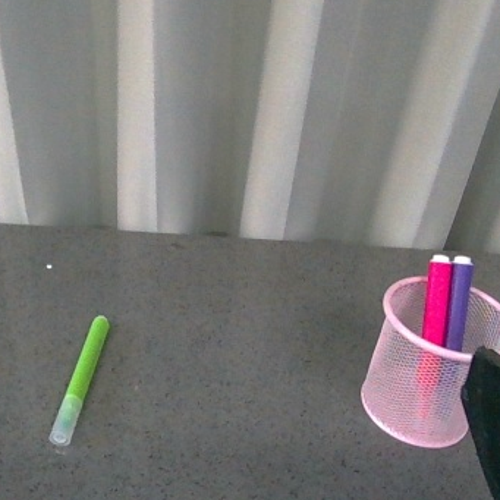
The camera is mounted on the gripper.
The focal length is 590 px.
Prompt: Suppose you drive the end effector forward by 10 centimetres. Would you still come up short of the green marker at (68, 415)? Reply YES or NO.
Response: YES.

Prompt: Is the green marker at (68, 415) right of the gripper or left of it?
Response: Left.

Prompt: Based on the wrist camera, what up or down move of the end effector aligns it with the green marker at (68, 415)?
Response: 26 centimetres down.

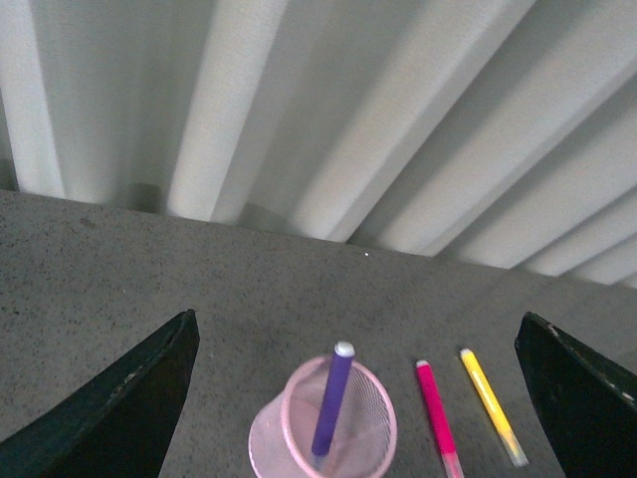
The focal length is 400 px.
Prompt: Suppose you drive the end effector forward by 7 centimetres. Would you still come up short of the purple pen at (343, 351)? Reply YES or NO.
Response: YES.

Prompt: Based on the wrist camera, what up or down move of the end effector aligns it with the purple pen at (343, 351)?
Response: 14 centimetres down.

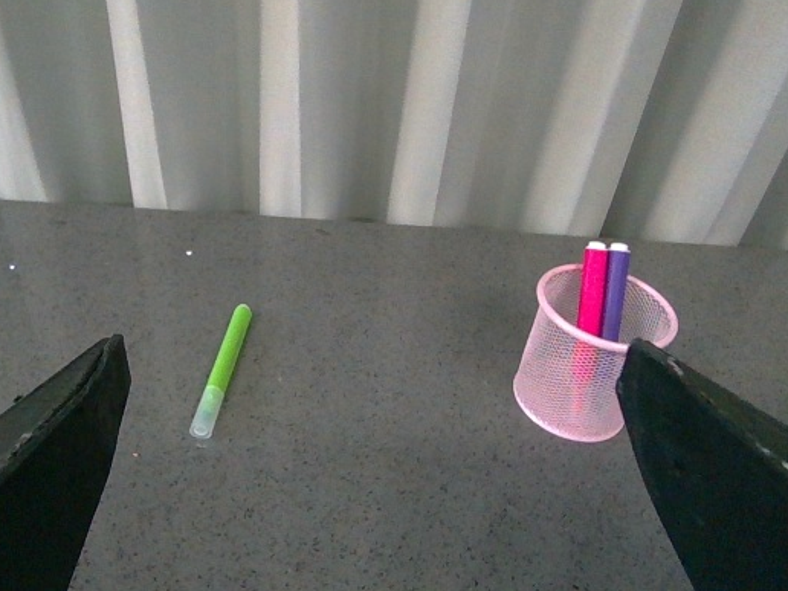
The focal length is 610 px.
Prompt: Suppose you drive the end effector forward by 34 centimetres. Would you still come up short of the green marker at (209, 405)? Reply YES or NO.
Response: NO.

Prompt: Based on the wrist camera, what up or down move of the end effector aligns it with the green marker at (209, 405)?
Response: 26 centimetres down.

